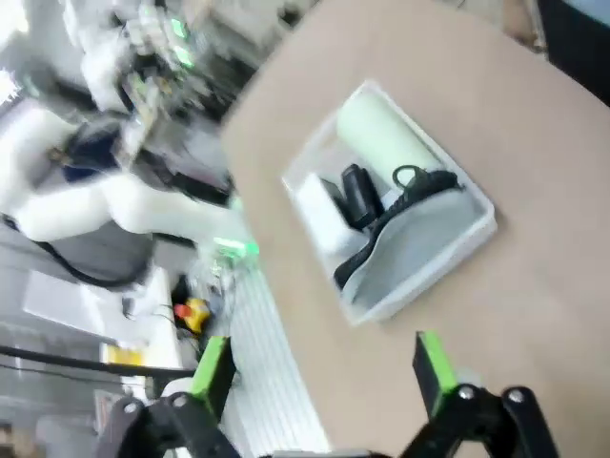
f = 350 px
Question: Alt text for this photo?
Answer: A robot's gripper hovers over a tan table with a white tray of assorted items, next to a blurry workspace.

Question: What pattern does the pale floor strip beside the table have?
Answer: Parallel lines or ridges

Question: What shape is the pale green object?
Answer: Cylindrical

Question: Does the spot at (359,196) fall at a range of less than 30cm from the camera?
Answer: no

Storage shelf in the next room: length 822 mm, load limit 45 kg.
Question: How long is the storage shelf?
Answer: 822 mm

